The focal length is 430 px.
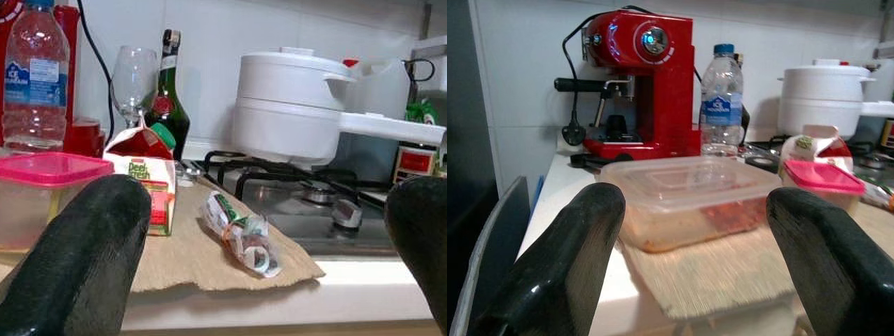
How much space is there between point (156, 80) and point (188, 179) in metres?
0.194

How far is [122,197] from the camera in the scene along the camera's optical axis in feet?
0.290

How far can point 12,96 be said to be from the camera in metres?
0.446

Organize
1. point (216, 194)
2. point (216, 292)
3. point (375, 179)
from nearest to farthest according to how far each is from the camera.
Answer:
point (216, 292) < point (216, 194) < point (375, 179)

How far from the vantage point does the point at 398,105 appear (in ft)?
2.544

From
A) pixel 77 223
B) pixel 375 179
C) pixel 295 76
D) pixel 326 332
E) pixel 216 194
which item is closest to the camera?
pixel 77 223

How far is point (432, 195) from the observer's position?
84 millimetres

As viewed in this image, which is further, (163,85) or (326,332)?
(163,85)

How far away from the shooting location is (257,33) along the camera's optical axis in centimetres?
87.6

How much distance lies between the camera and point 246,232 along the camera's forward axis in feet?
1.108

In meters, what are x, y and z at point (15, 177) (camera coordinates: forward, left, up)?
(0.280, 0.134, -0.006)

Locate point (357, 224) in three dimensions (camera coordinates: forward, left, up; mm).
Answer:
(448, -140, -59)

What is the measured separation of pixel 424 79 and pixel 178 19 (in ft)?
1.742

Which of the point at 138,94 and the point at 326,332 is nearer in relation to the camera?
the point at 326,332

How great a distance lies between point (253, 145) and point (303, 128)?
8.4 cm

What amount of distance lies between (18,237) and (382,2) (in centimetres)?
90.0

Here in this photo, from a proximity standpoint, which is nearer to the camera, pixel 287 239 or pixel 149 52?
pixel 287 239

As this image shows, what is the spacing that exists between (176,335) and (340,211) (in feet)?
0.712

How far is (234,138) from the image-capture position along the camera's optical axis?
0.742 m

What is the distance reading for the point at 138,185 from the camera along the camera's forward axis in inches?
3.84

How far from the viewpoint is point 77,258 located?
2.53 inches

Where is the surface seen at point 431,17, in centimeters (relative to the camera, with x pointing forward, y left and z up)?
(96.2, -47.4, 34.3)

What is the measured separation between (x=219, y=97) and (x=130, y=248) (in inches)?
31.77
